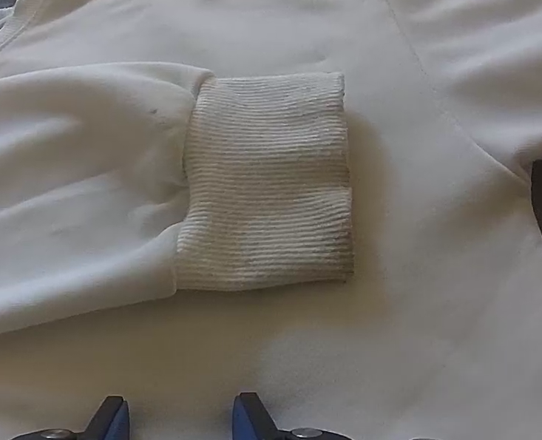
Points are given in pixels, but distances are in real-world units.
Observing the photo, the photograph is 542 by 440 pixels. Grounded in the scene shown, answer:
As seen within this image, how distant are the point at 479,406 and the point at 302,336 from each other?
57mm

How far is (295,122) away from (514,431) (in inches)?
4.87

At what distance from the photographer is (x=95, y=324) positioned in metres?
0.171

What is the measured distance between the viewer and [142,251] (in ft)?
0.596

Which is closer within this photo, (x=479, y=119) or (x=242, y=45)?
(x=479, y=119)

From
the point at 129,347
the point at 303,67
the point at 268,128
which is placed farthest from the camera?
the point at 303,67

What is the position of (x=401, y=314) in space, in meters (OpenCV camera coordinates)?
(0.040, 0.027, 0.161)

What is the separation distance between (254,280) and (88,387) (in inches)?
2.43

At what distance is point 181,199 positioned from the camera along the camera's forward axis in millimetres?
191

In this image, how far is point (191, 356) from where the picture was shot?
162 millimetres

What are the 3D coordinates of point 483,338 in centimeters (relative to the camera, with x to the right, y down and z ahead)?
(6.4, 3.3, 15.4)

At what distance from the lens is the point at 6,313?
0.173m

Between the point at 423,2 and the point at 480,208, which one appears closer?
the point at 480,208

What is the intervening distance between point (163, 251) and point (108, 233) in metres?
0.025

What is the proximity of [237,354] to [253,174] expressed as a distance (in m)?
0.059

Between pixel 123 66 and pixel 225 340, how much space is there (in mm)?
129

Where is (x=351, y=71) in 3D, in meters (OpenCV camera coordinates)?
(0.034, -0.061, 0.222)

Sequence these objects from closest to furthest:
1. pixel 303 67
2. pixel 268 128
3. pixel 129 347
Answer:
pixel 129 347 < pixel 268 128 < pixel 303 67

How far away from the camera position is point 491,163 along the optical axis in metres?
0.186

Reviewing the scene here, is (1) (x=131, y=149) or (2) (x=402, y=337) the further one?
(1) (x=131, y=149)

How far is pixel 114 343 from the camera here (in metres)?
0.166

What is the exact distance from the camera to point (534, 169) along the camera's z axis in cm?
18.9

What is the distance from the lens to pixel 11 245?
19.2 cm
